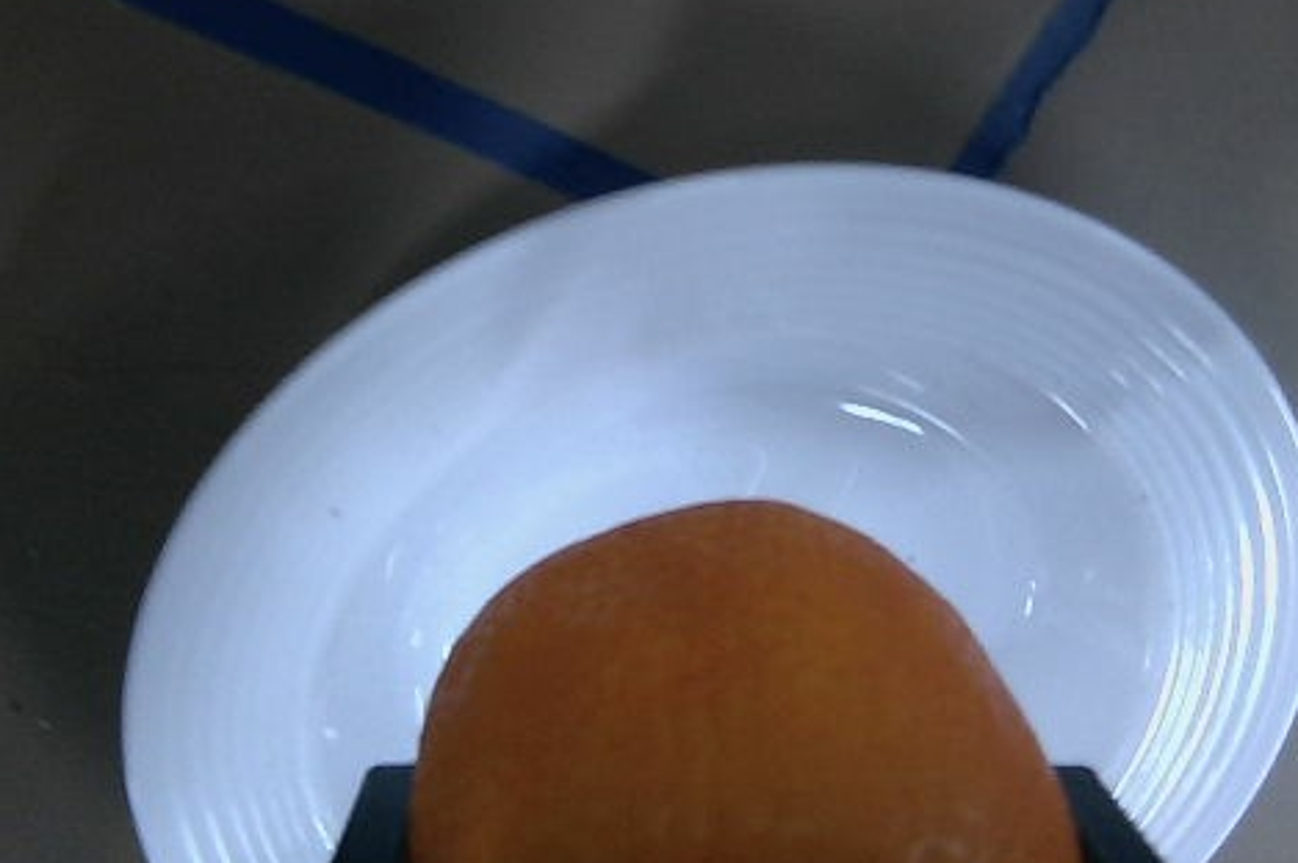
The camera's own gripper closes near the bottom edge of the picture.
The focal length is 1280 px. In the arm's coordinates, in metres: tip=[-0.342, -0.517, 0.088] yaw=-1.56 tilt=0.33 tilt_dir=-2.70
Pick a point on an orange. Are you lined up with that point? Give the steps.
Orange: at (734, 784)
Where the gripper would land: (624, 497)
Error right in the picture ≈ -0.004 m
Error up in the picture ≈ 0.029 m, ignoring height (the point only appears below the landing spot because of the viewpoint)
Picture right, in the arm's axes = (cos(yaw), sin(yaw)) = (cos(-1.56), sin(-1.56)) = (0.011, -1.000)
Picture up, in the arm's axes = (-sin(yaw), cos(yaw)) = (1.000, 0.011)
Move = error right × picture right + error up × picture up = -0.004 × (0.011, -1.000) + 0.029 × (1.000, 0.011) = (0.029, 0.004) m
New position = tip + move = (-0.342, -0.517) + (0.029, 0.004) = (-0.313, -0.513) m
Distance to move = √(0.029² + 0.004²) = 0.029 m
Lined up (within 0.02 m)? 0.029 ≥ 0.02, so no
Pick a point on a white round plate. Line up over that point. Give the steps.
White round plate: at (936, 360)
Where the gripper would land: (624, 497)
Error right in the picture ≈ 0.054 m
Error up in the picture ≈ 0.026 m
Picture right, in the arm's axes = (cos(yaw), sin(yaw)) = (cos(-1.56), sin(-1.56)) = (0.011, -1.000)
Picture up, in the arm's axes = (-sin(yaw), cos(yaw)) = (1.000, 0.011)
Move = error right × picture right + error up × picture up = 0.054 × (0.011, -1.000) + 0.026 × (1.000, 0.011) = (0.027, -0.054) m
New position = tip + move = (-0.342, -0.517) + (0.027, -0.054) = (-0.315, -0.571) m
Distance to move = √(0.027² + (-0.054)²) = 0.060 m
Already lined up (within 0.02 m)? 0.060 ≥ 0.02, so no
